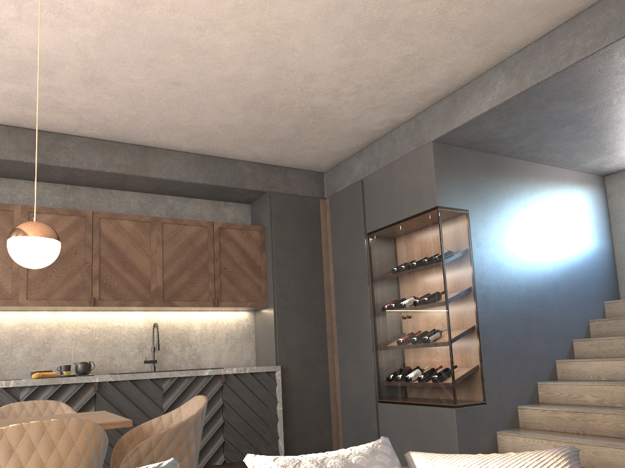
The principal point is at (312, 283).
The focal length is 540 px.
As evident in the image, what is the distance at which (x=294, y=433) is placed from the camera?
5340mm

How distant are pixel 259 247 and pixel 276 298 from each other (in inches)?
23.2

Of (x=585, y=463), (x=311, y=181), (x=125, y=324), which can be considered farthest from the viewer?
(x=311, y=181)

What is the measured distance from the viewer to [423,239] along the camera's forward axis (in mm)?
4581

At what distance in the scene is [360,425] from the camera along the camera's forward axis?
5.25 metres

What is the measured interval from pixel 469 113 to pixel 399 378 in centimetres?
230

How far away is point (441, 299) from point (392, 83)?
1734 mm

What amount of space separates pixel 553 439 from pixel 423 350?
1.17 metres

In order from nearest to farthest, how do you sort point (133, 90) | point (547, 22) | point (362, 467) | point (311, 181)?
point (362, 467) → point (547, 22) → point (133, 90) → point (311, 181)

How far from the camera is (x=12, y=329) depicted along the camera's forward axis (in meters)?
4.71

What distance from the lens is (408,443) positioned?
4.66 meters

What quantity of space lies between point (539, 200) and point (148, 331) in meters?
3.96

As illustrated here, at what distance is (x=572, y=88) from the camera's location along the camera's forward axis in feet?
12.2

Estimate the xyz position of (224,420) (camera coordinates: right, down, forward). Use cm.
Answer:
(-81, 126, 493)

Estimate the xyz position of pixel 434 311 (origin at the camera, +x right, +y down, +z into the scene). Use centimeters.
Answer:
(100, 23, 444)

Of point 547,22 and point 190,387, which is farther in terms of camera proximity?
point 190,387

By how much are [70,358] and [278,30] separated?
11.1ft

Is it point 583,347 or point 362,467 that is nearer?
point 362,467

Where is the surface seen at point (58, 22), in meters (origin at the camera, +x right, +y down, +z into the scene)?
(-1.51, -1.55, 3.21)

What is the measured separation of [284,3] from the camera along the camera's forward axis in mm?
3133

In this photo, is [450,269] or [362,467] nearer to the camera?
[362,467]

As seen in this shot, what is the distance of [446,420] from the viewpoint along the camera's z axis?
14.0 ft

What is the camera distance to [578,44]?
3.36 m
